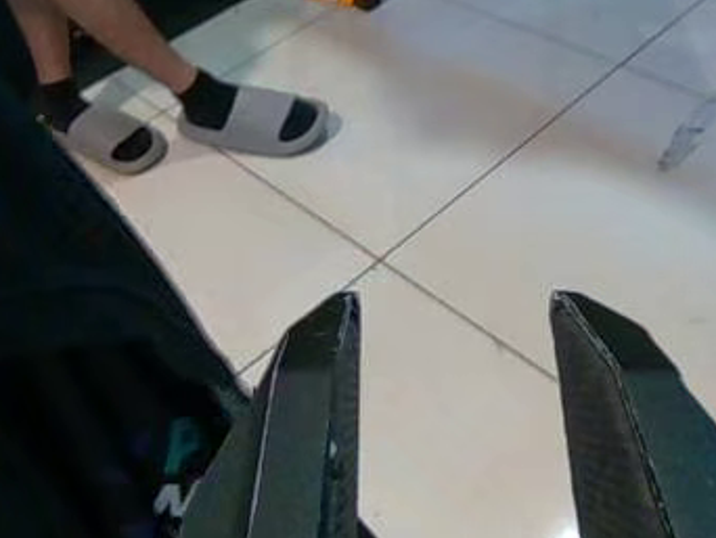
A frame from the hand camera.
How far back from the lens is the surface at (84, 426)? 0.252 metres
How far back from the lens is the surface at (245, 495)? 0.077 metres
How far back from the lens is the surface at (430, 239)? 1.125 metres
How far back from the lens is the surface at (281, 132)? 1.265 metres
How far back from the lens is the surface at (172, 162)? 1.329 metres
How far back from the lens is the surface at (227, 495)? 0.078 metres
